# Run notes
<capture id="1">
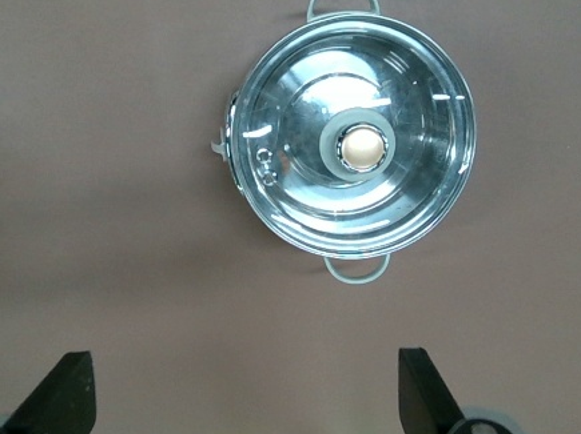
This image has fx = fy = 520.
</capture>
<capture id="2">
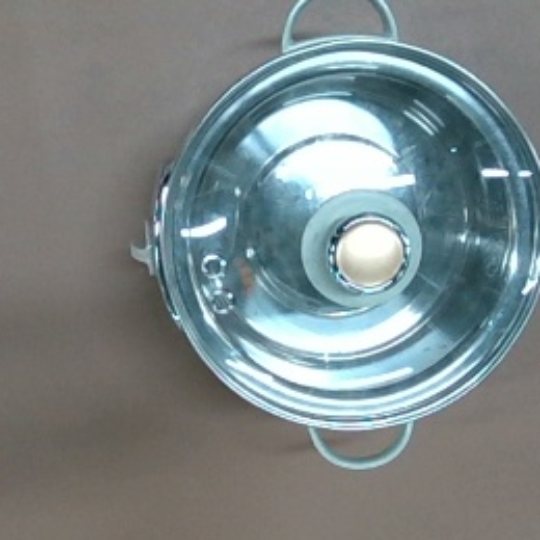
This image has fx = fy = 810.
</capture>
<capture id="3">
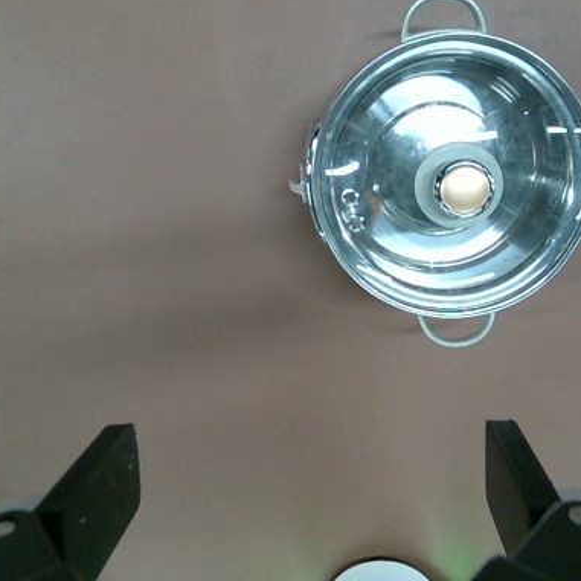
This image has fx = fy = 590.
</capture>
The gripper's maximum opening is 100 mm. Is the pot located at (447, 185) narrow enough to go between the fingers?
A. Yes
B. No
B. No
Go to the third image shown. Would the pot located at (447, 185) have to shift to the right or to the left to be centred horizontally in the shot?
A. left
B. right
A. left
